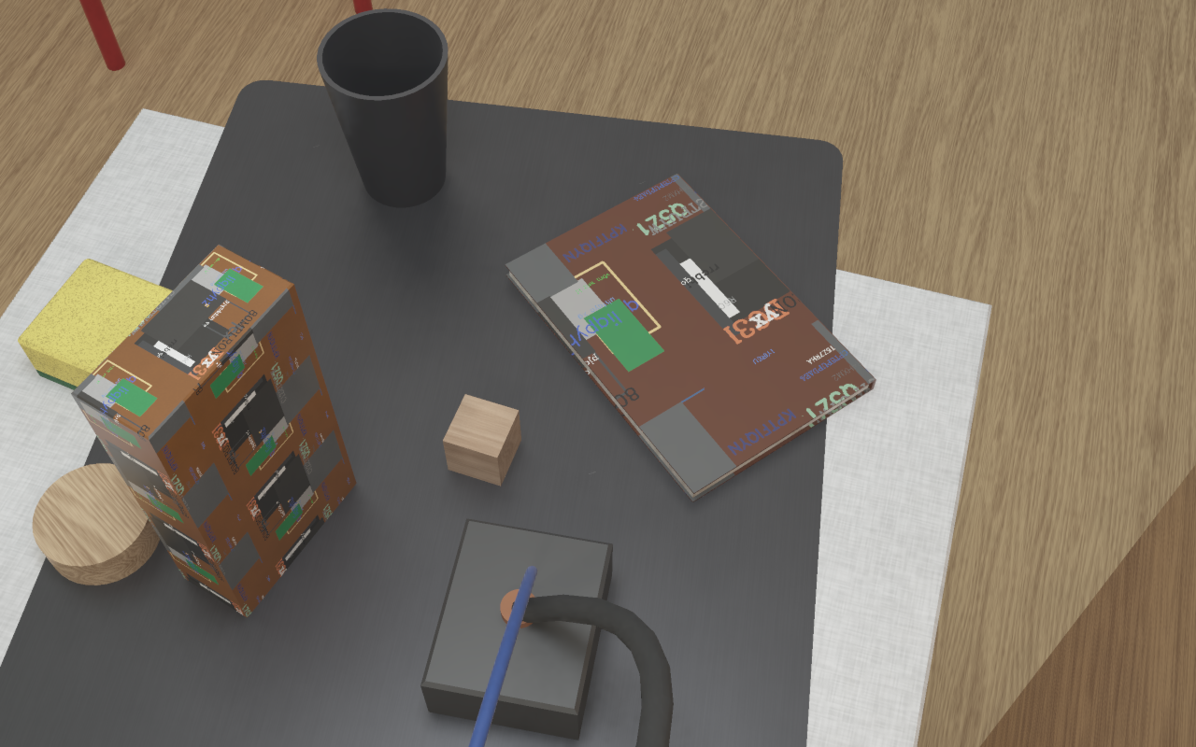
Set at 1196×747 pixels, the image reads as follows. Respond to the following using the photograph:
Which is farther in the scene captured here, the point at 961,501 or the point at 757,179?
the point at 961,501

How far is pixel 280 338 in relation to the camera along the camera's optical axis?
0.567m

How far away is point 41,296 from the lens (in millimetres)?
772

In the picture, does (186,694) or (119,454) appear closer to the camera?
(119,454)

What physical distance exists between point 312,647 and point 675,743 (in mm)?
184

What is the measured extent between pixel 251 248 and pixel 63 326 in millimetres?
122

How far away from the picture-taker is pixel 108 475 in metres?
0.680

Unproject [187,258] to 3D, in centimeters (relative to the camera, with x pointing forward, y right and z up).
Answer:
(78.7, -24.4, 6.9)

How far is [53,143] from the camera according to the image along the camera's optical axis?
1900 millimetres

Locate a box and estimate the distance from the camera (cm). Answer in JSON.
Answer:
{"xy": [223, 427], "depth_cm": 55.9}

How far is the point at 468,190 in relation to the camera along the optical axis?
0.816 meters

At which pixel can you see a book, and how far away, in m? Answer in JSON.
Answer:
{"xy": [689, 334], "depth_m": 0.744}

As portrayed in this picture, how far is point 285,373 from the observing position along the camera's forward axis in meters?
0.585

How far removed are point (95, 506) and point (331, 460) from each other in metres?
0.123

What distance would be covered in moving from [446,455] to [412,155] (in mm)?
186

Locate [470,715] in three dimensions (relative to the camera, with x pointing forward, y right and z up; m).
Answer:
(0.625, -0.060, -0.162)

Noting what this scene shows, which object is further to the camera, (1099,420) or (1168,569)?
(1099,420)

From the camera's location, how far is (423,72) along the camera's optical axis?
30.79 inches

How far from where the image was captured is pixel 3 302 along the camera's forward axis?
1.744 m
